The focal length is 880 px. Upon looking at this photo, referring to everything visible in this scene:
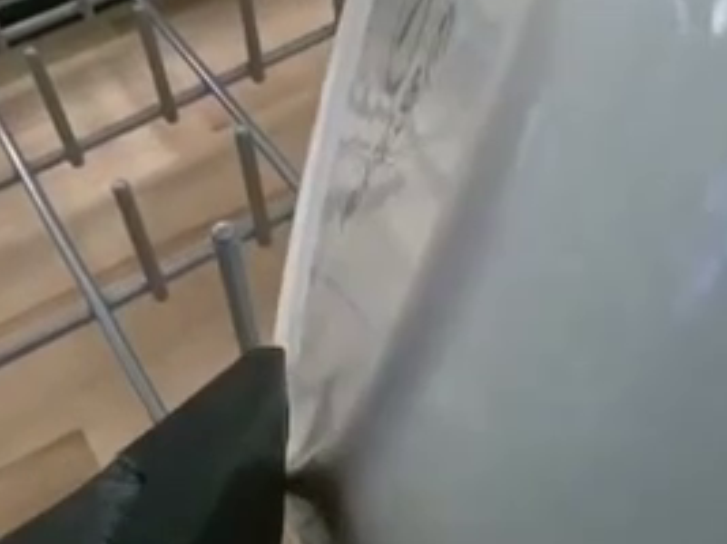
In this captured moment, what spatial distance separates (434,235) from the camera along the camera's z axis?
2.95 inches

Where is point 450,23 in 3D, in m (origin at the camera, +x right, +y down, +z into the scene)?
(0.008, -0.023, 0.081)

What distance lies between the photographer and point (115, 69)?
340 mm

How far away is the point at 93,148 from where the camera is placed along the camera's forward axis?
1.040 ft

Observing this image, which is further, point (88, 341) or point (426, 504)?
point (88, 341)

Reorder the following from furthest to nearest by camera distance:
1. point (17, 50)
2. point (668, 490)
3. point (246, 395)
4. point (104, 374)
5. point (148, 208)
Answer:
1. point (17, 50)
2. point (148, 208)
3. point (104, 374)
4. point (246, 395)
5. point (668, 490)

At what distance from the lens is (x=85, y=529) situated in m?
0.063

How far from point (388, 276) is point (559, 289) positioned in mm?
20

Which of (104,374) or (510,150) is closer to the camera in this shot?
(510,150)

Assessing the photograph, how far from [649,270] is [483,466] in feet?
0.067

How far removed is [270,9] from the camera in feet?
1.155

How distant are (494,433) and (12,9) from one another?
0.342 metres

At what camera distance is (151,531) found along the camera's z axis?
0.062 metres

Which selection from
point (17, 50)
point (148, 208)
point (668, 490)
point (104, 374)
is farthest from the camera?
point (17, 50)

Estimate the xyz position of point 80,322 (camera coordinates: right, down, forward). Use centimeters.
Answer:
(-8.9, 1.6, 27.5)

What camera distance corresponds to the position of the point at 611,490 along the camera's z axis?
64 mm

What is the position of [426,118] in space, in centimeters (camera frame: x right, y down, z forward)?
(0.6, -1.4, 8.2)

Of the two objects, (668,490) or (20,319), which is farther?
(20,319)

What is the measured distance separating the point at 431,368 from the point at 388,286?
10 mm

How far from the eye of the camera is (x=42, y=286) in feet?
0.931

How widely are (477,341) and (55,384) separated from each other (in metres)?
0.219

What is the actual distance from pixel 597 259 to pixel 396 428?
24mm

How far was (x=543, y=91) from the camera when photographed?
6.6 centimetres
